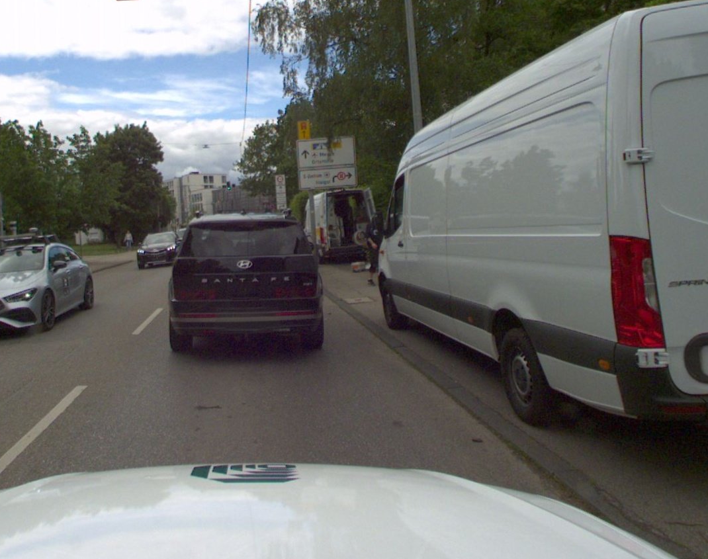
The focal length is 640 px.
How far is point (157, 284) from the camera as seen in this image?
17.3m

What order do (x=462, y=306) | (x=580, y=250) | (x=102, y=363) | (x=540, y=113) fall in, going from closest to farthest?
(x=580, y=250) < (x=540, y=113) < (x=462, y=306) < (x=102, y=363)

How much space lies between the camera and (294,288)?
7.31m

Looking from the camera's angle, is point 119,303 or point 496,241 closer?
point 496,241

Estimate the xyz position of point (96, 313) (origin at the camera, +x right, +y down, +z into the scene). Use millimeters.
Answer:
(-4821, 652, 11393)

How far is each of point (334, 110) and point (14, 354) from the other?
52.1ft

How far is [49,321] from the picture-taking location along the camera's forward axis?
392 inches

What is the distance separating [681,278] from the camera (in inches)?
144

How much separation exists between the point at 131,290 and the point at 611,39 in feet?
46.7

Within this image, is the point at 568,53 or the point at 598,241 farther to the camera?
the point at 568,53

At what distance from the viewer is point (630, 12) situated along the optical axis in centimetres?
370

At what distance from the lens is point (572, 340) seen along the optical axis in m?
4.26

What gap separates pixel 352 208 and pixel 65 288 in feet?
47.0

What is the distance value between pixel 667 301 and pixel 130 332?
7.41 m

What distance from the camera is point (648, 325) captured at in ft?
12.3

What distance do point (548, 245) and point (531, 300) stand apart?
504 millimetres

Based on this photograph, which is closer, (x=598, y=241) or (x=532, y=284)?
(x=598, y=241)

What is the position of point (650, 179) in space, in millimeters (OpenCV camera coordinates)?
(1502, -535, 3686)

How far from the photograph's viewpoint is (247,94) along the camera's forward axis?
22.0m

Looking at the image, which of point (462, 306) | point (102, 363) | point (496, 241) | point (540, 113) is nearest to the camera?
point (540, 113)

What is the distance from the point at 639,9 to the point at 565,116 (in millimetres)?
689

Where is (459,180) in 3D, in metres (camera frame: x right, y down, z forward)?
(0.89, -0.90, 6.01)

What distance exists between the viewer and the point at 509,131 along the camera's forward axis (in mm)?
4959
